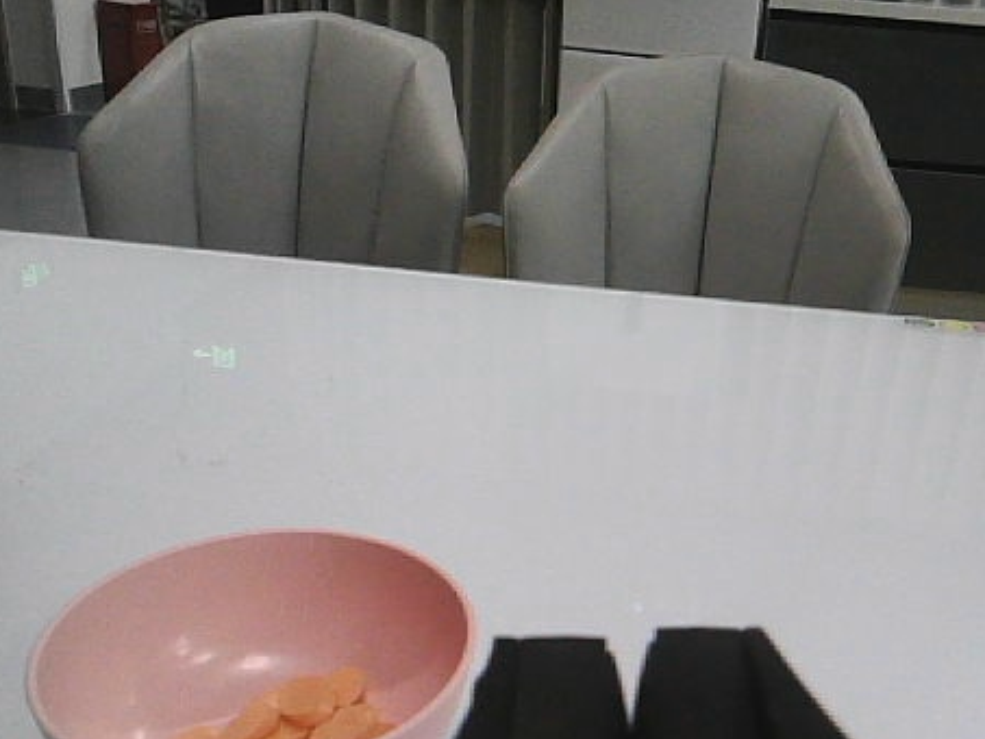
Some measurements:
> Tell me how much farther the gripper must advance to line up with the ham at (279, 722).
209 millimeters
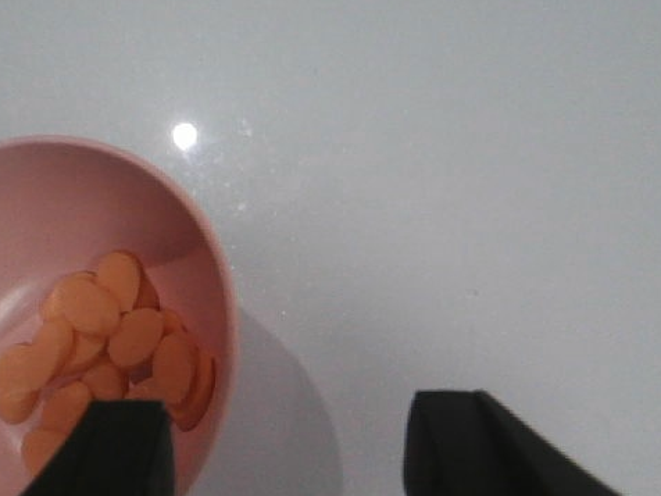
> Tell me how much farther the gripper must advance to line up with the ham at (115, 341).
116 millimeters
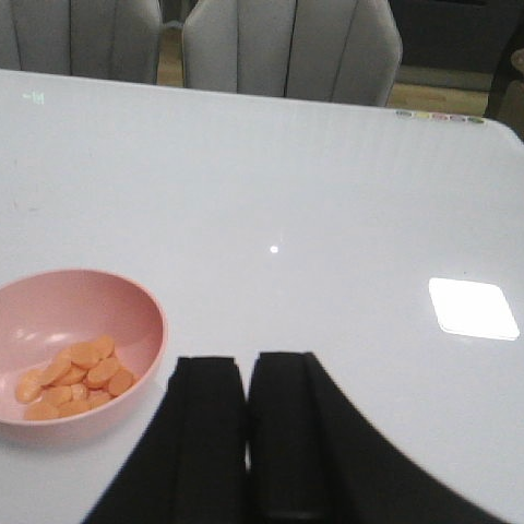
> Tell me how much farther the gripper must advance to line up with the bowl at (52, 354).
233 millimeters
